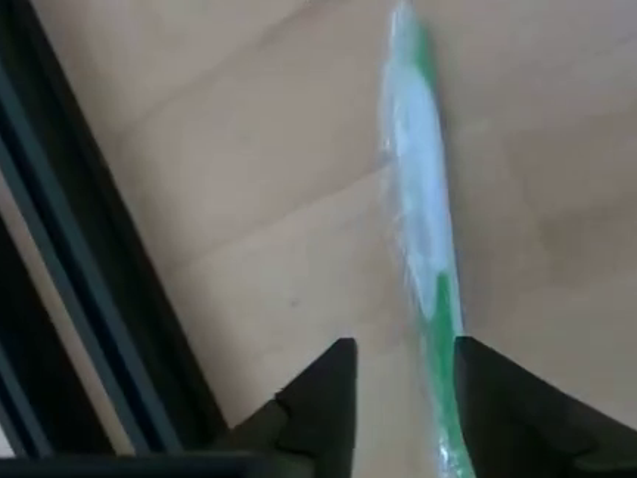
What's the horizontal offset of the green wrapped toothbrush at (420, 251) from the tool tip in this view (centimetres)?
right by 0.6 centimetres
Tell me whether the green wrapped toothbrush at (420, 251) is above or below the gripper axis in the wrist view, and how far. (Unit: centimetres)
up by 1.7 centimetres
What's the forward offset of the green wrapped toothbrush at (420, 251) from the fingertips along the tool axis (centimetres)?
2.3 centimetres
